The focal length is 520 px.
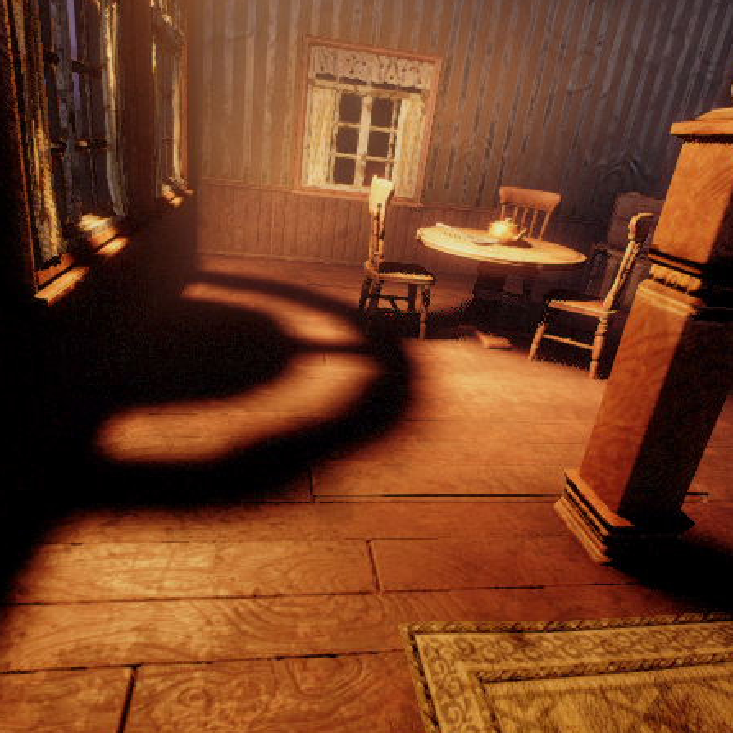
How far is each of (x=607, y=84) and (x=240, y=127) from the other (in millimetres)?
4433

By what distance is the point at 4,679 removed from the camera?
1.44 m

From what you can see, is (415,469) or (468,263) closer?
(415,469)

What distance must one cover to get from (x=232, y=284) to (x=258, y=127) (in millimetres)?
2009

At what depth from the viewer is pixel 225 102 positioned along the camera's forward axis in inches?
223

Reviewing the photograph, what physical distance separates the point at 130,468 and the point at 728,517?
2807 millimetres

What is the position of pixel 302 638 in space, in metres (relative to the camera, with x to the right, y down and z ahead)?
(-0.20, 0.85, 1.67)

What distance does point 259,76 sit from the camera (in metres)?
5.62

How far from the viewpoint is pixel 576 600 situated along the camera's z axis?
77.3 inches

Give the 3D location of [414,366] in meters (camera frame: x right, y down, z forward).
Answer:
(0.34, -0.01, 3.81)

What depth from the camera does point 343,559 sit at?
200cm

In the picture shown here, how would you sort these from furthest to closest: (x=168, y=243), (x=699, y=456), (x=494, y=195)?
1. (x=494, y=195)
2. (x=168, y=243)
3. (x=699, y=456)

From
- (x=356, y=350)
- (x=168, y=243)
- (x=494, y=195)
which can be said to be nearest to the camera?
(x=356, y=350)

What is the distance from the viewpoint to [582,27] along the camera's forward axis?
5.96 metres

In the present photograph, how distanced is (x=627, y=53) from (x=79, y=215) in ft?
21.6

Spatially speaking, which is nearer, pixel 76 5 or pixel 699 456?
pixel 699 456

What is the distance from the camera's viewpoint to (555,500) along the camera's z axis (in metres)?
2.51

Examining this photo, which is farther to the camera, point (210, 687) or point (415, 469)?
point (415, 469)

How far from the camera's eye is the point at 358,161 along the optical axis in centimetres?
617

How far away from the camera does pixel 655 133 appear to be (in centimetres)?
662

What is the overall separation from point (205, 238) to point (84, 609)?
17.0ft

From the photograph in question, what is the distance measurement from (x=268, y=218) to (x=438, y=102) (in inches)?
95.5

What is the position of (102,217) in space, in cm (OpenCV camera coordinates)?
(-136, -77, 266)
